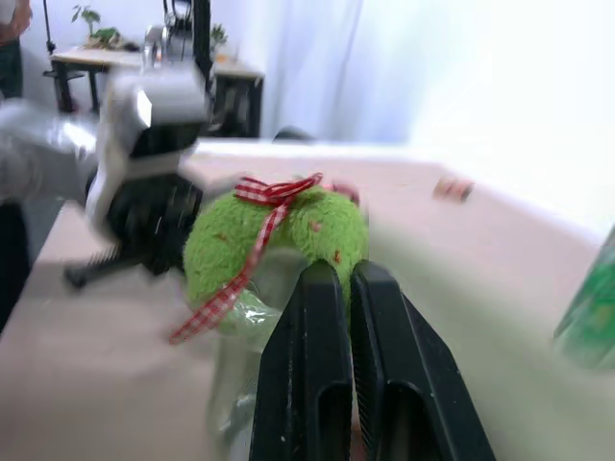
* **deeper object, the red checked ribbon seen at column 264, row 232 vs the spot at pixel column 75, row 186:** The spot at pixel column 75, row 186.
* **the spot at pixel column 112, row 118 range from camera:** 0.179 m.
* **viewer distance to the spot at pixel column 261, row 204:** 0.110 m.
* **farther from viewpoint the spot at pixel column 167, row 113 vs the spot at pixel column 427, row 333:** The spot at pixel column 167, row 113.
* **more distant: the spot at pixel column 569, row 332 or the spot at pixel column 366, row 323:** The spot at pixel column 569, row 332.
